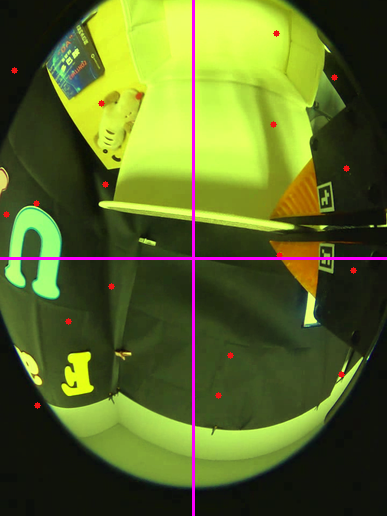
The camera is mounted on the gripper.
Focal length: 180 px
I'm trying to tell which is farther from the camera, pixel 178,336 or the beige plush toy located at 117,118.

Pixel 178,336

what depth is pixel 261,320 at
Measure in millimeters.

710 millimetres

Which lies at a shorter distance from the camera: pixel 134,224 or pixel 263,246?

Pixel 263,246

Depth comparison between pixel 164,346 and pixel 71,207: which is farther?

Pixel 164,346

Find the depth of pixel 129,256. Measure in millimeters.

889 millimetres

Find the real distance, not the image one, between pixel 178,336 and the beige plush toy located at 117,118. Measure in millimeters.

892 millimetres

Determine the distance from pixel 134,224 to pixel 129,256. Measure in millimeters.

170 millimetres

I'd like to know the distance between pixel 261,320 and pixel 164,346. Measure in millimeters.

547 millimetres

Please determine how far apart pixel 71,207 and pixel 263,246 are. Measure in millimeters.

968 millimetres

